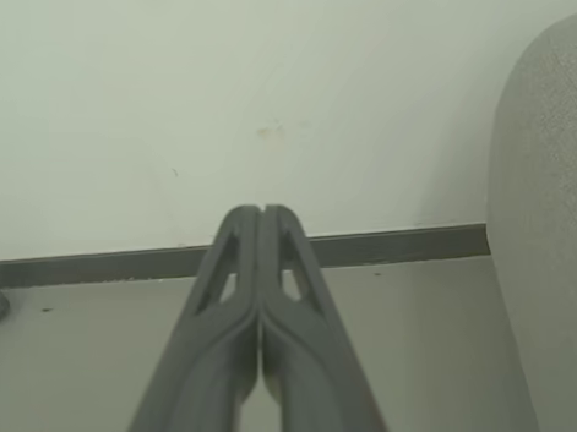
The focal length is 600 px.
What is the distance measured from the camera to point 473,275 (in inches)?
28.97

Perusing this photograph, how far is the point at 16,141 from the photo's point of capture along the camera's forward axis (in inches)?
29.32

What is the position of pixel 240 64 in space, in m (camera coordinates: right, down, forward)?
(-0.052, -0.165, 0.645)

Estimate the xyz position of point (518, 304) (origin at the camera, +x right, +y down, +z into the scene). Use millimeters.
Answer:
(189, 72, 490)

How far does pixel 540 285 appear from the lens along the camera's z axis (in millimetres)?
416

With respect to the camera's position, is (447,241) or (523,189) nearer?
(523,189)

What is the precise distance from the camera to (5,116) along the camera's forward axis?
0.724m

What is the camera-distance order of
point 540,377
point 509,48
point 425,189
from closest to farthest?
point 540,377, point 509,48, point 425,189

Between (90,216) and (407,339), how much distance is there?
445 mm

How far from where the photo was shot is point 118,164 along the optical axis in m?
0.748

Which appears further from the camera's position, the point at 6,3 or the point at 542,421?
the point at 6,3

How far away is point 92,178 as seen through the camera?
0.765m

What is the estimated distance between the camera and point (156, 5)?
617mm

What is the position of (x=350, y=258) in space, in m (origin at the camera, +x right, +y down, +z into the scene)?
(0.082, 0.055, 0.787)

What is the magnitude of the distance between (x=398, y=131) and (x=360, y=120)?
0.045 metres

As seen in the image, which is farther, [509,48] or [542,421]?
[509,48]

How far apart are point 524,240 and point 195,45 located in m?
0.391

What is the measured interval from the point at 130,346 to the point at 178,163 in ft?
0.797

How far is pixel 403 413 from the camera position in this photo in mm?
610

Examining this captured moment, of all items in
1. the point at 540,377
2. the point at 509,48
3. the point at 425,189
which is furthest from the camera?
the point at 425,189

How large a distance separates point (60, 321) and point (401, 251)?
47.5 cm

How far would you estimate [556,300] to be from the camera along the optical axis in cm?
38.2

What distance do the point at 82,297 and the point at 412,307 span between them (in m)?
0.466
